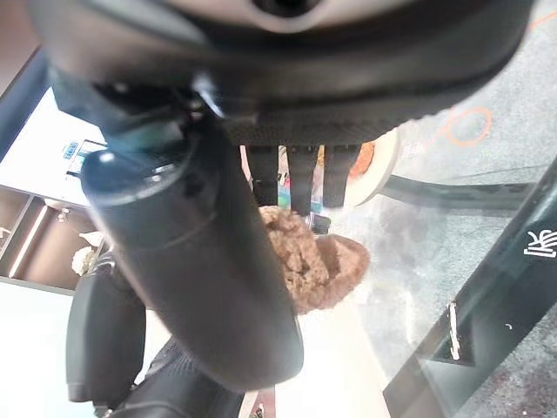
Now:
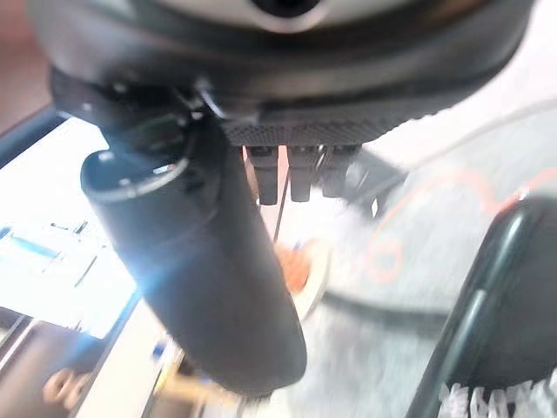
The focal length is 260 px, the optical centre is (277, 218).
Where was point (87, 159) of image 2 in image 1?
on the gripper
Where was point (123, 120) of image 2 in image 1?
on the gripper
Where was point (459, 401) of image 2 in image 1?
[550, 244]
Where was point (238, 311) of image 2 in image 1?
on the gripper
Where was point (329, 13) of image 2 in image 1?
moved
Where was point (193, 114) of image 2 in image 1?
on the gripper
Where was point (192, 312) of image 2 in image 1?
on the gripper
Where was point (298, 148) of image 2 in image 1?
on the gripper
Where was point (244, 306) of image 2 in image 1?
on the gripper
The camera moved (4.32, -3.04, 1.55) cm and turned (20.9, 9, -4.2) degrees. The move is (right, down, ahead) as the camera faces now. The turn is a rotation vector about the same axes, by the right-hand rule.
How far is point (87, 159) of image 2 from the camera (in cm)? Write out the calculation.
In image 1: it moves with the camera, so can't triangulate
Depth ≈ 5.2 cm
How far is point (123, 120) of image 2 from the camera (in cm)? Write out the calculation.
In image 1: it moves with the camera, so can't triangulate
Depth ≈ 4.8 cm
